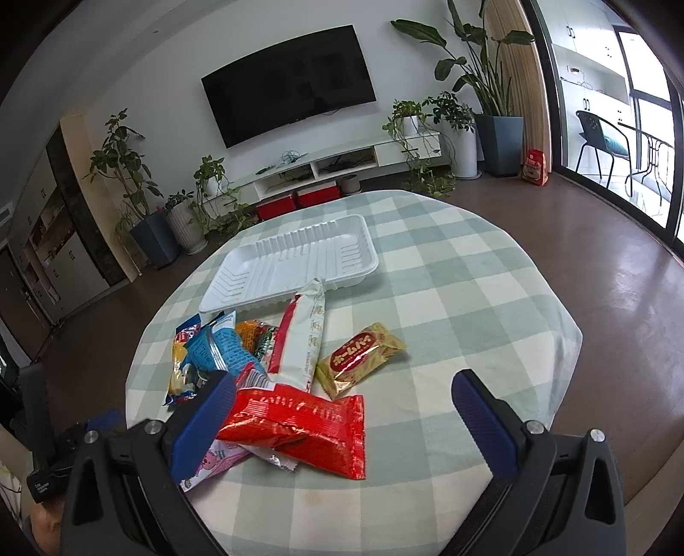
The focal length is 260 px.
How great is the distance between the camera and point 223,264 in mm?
443

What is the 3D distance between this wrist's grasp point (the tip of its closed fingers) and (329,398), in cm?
10.7

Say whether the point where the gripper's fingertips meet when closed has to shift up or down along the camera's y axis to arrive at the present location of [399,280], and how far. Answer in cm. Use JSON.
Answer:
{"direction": "up", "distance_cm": 5.7}

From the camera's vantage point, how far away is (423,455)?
15.7 cm

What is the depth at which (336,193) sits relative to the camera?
209.8 centimetres

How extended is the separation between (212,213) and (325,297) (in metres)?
2.227

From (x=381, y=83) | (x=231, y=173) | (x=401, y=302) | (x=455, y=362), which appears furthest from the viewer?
(x=231, y=173)

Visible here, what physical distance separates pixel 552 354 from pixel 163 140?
2969 mm

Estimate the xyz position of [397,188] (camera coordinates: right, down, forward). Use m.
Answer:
(0.443, -0.874, 1.962)

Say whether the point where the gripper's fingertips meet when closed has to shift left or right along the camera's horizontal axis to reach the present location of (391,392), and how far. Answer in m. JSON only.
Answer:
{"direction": "right", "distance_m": 0.040}

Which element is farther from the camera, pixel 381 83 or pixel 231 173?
pixel 231 173

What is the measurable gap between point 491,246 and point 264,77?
2.324 metres

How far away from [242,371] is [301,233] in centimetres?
32.4

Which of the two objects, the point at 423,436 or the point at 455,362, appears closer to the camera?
the point at 423,436

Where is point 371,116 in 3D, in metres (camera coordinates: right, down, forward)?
(0.246, -1.552, 1.853)

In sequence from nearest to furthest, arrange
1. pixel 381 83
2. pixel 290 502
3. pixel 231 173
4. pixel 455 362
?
pixel 290 502 < pixel 455 362 < pixel 381 83 < pixel 231 173

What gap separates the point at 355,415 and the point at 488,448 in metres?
0.140

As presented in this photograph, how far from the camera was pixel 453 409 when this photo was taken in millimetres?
178

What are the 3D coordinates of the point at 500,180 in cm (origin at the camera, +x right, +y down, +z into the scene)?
(131.7, -97.3, 174.0)

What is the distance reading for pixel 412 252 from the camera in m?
0.363

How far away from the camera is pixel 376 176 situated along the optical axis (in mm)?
2093

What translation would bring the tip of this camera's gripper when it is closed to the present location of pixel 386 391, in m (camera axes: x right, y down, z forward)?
(0.036, 0.044, 0.081)

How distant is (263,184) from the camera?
82.13 inches

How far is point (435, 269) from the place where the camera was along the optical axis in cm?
31.9

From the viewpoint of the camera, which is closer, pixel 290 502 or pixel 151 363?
pixel 290 502

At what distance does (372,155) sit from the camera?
196.5cm

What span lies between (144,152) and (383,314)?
9.743ft
